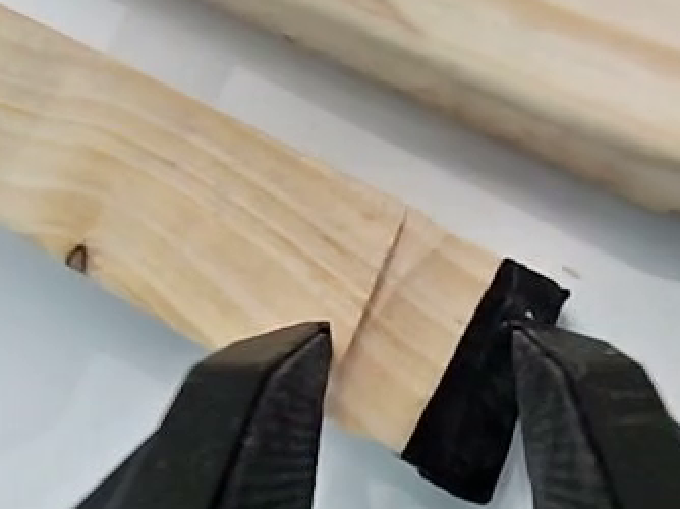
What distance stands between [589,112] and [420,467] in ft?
0.215

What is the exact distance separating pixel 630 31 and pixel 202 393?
0.087 m

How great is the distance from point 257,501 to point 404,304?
2.03 inches

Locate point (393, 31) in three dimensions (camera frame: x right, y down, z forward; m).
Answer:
(0.010, -0.042, 0.118)

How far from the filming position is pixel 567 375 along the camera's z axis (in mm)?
69

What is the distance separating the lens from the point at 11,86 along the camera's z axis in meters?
0.141

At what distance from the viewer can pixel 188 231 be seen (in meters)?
0.122

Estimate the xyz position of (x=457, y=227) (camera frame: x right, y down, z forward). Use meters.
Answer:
(0.024, -0.006, 0.127)

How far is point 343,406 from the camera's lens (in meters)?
0.107

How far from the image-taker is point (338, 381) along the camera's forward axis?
10.8cm

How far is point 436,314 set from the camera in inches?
4.19

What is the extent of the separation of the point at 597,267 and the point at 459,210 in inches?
1.21

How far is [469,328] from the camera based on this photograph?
10.5 centimetres

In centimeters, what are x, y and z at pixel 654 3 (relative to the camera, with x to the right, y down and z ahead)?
(5.2, -4.1, 10.0)

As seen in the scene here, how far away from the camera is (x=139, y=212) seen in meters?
0.126

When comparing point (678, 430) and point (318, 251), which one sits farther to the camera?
point (318, 251)

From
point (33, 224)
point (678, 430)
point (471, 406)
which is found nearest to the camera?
point (678, 430)

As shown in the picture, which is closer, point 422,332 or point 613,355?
point 613,355

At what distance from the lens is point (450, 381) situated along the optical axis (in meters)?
0.103

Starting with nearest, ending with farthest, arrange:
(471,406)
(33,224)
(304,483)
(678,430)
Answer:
(678,430)
(304,483)
(471,406)
(33,224)

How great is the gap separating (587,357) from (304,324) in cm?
4.1
